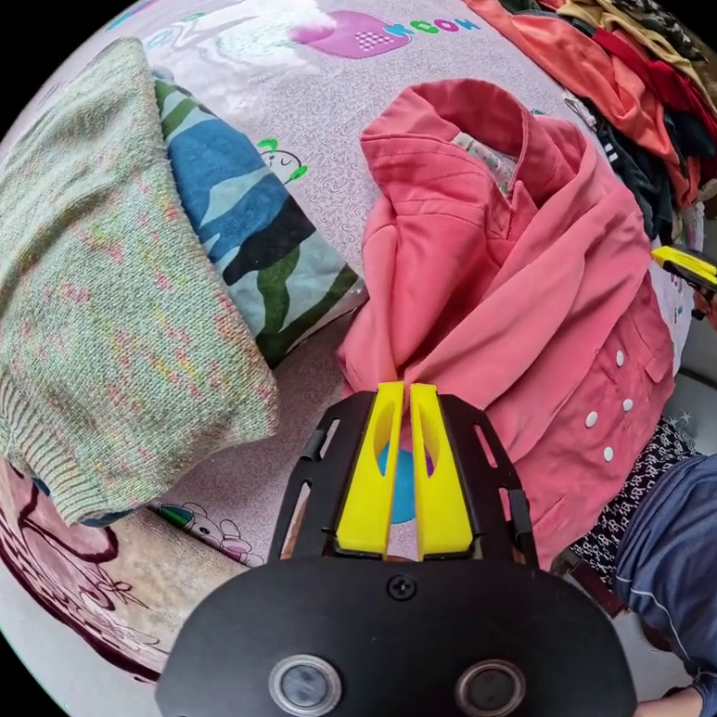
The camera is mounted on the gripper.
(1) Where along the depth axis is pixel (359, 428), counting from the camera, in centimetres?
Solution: Looks like 9.3 cm.
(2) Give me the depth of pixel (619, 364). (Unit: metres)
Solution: It's roughly 0.276 m from the lens.
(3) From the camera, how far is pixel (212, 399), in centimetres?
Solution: Looks like 13.0 cm.
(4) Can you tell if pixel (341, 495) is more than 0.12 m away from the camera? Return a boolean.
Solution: false
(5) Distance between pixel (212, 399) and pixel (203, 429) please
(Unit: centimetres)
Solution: I'd say 2.1 cm.
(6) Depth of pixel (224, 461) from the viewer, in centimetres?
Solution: That's 22.8 cm.
